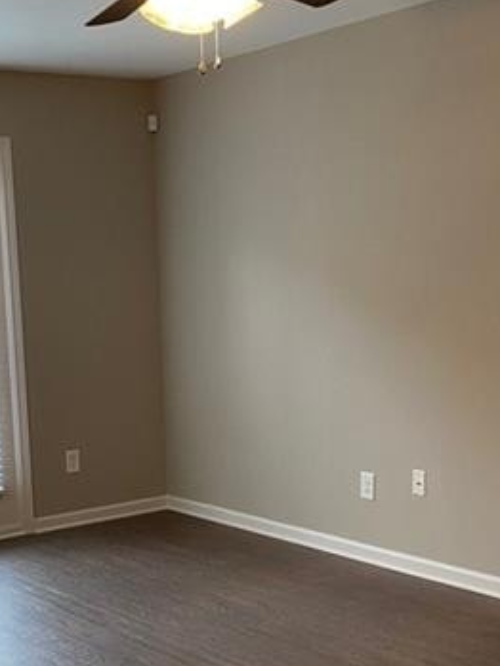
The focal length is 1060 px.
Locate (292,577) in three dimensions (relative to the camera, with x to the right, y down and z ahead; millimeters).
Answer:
(200, 1117, 4809)

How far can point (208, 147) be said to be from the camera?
581 cm

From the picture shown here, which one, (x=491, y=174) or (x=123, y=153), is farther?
(x=123, y=153)

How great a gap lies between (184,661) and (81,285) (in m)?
2.67

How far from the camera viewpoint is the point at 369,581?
474cm

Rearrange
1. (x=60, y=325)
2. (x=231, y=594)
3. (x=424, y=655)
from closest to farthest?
(x=424, y=655) → (x=231, y=594) → (x=60, y=325)

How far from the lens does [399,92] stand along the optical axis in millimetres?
4795

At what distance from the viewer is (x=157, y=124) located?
242 inches

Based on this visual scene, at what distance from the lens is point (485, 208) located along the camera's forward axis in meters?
4.47

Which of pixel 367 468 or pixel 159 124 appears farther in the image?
pixel 159 124

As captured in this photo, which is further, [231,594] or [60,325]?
[60,325]

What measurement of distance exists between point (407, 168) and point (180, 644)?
2.25 meters

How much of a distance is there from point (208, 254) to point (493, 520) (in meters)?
2.20

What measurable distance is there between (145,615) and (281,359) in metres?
1.67

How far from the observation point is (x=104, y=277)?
598 cm

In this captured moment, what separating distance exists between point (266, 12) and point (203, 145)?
1.27 meters

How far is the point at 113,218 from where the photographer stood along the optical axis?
6.02 meters

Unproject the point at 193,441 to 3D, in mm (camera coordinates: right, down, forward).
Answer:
(-322, 625, 6072)

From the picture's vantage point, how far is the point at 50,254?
227 inches

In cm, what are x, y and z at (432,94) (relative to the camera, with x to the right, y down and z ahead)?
(74, -97, 466)

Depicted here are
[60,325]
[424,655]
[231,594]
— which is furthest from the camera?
[60,325]

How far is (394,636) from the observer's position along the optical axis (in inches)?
158

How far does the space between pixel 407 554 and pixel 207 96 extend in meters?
2.61
